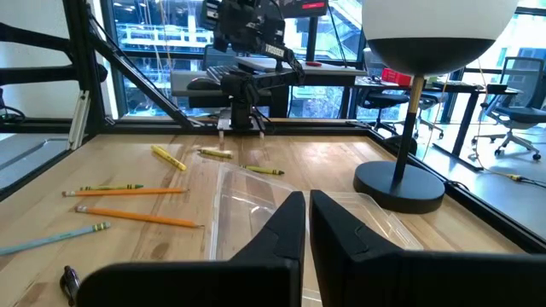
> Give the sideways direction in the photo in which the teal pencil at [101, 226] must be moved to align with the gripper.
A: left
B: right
B
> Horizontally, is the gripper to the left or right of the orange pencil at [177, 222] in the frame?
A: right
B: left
A
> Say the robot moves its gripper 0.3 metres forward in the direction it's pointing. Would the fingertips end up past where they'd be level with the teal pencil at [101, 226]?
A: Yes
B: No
A
